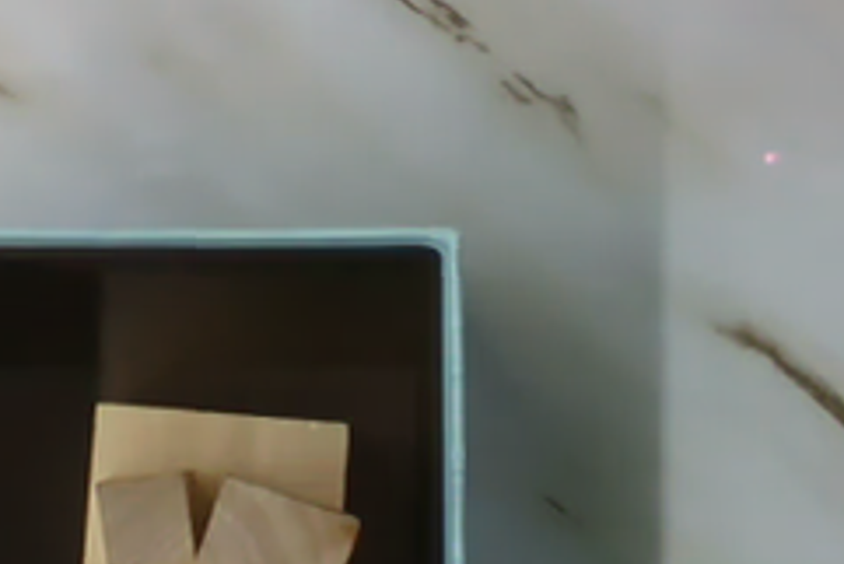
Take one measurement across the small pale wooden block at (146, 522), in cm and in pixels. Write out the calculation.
True size ≈ 2.0 cm
Edge pixels: (101, 527), (192, 517)
Size in the image = √((192 - 101)² + (527 - 517)²) = 92 px
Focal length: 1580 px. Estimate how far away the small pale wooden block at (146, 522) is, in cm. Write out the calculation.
Distance = focal length · true size / size in the image = 1580 · 2.0 / 92 = 34.3 cm
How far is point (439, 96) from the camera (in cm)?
42.3
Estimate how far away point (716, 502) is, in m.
0.42
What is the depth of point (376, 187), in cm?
42.2
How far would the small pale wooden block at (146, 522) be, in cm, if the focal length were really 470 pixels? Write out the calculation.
Distance = focal length · true size / size in the image = 470 · 2.0 / 92 = 10.2 cm
